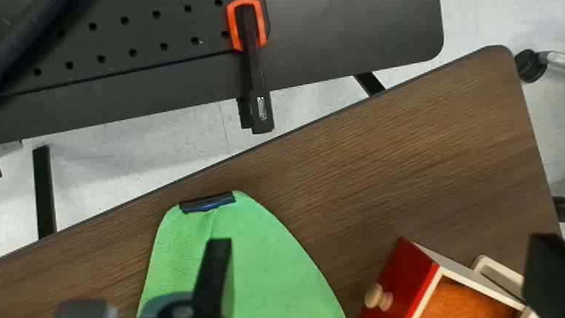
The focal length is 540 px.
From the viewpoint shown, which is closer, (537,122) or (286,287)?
(286,287)

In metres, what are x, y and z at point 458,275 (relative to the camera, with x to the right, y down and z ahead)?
(0.142, 0.094, 0.428)

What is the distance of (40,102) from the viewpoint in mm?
456

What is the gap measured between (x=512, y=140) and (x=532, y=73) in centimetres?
80.9

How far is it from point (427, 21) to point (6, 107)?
363mm

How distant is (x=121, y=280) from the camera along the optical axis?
496mm

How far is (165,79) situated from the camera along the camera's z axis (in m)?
0.47

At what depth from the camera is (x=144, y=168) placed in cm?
120.5

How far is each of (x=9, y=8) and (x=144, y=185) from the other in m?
0.84

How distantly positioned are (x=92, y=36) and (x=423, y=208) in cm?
33.5

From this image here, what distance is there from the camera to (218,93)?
47.4 cm

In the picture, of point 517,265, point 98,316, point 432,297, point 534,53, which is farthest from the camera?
point 534,53

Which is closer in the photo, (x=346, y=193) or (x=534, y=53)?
(x=346, y=193)

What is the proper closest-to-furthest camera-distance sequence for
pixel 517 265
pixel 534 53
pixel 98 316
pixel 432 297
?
pixel 98 316 → pixel 432 297 → pixel 517 265 → pixel 534 53

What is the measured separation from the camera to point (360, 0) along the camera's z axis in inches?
18.49

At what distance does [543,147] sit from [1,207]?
1.26 m

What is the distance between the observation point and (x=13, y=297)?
487 millimetres

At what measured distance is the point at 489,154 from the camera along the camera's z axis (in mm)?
525

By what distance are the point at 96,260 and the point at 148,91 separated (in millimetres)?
162

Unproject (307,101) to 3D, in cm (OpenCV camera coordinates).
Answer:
(5.4, -12.5, 118.6)

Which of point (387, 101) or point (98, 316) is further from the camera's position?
point (387, 101)

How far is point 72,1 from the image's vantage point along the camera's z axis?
43.6 centimetres

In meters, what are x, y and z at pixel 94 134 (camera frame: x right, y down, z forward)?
(-0.406, -0.052, 1.180)
